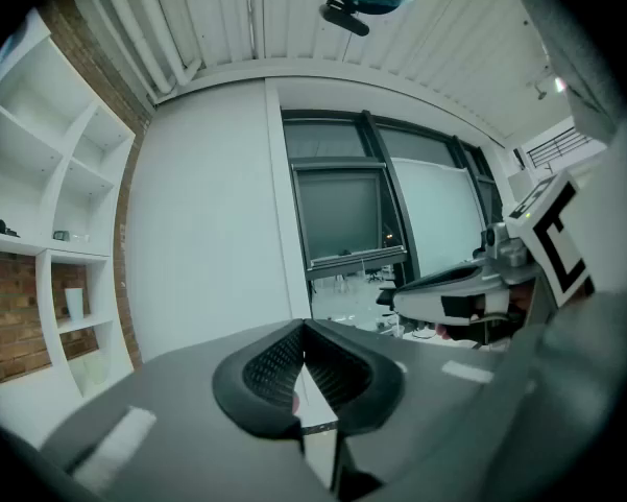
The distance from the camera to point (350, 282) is 136 cm.
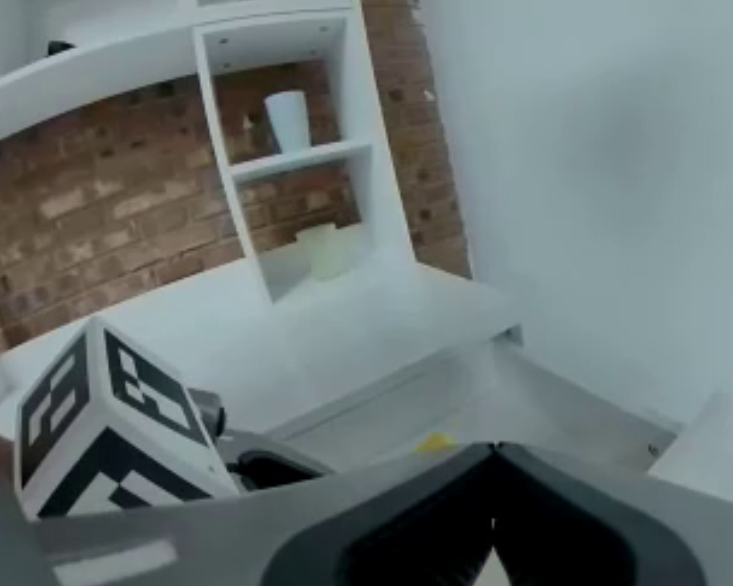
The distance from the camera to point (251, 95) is 89 cm.
